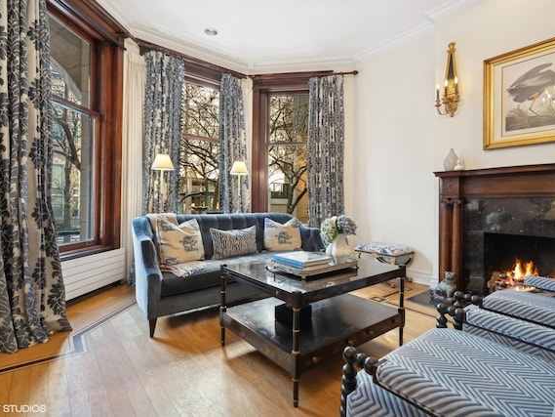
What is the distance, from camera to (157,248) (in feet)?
8.87

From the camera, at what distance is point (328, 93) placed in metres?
4.44

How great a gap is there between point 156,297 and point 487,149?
3.19m

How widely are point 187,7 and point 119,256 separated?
113 inches

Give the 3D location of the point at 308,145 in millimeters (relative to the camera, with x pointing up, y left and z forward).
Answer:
(931, -466, 4542)

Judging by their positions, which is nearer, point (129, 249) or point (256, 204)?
point (129, 249)

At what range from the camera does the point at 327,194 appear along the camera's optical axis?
175 inches

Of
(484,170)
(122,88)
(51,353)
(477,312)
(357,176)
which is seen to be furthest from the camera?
(357,176)

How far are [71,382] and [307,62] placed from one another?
4540 millimetres

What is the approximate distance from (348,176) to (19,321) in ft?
12.9

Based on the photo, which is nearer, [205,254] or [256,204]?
[205,254]

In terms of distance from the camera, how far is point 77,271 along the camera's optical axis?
287cm

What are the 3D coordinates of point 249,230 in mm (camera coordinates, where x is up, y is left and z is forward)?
(-241, 304, 3286)

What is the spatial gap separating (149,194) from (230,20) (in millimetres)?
2272

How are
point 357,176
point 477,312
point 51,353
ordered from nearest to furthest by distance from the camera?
1. point 477,312
2. point 51,353
3. point 357,176

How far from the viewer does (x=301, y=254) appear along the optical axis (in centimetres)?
211

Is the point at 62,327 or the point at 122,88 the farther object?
the point at 122,88

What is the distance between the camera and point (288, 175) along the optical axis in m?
4.95

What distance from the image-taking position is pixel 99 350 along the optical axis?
2.03 meters

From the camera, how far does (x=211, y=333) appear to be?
230cm

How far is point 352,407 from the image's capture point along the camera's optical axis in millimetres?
972

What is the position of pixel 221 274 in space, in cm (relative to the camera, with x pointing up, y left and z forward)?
(-45, 38, 209)

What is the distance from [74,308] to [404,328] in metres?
2.90
